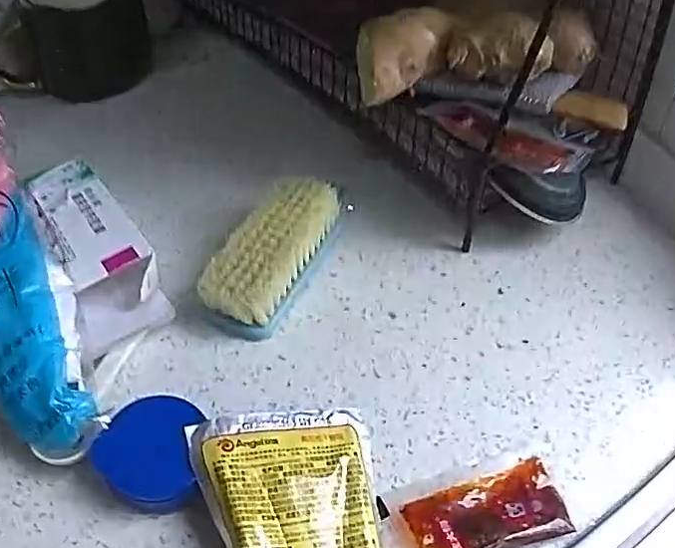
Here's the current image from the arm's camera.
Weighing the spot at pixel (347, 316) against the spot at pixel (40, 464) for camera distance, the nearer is the spot at pixel (40, 464).
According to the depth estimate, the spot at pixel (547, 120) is 31.4 cm from the camera.
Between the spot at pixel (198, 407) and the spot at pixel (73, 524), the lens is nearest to the spot at pixel (73, 524).
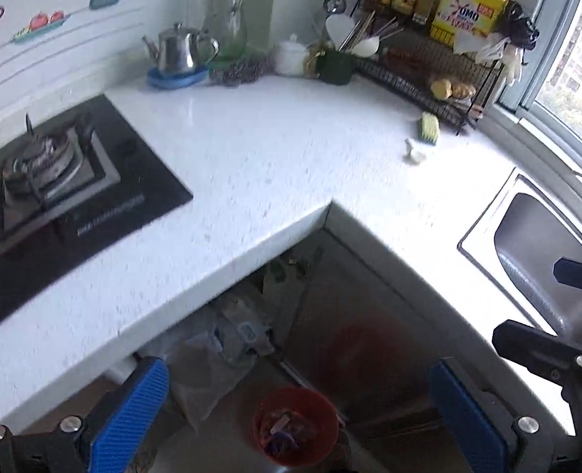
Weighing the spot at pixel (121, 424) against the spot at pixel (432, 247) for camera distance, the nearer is the spot at pixel (121, 424).
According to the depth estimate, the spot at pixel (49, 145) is 33.0 cm from the camera.
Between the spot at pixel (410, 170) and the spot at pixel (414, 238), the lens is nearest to the spot at pixel (414, 238).
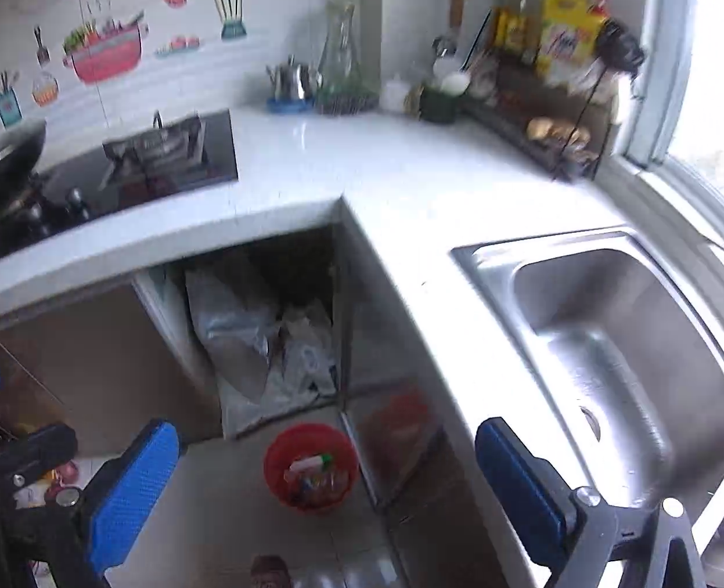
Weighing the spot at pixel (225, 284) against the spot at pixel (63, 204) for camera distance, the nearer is the spot at pixel (63, 204).
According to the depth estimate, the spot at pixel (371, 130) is 65.3 cm from the camera.
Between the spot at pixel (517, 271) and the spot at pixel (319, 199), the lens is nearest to the spot at pixel (517, 271).
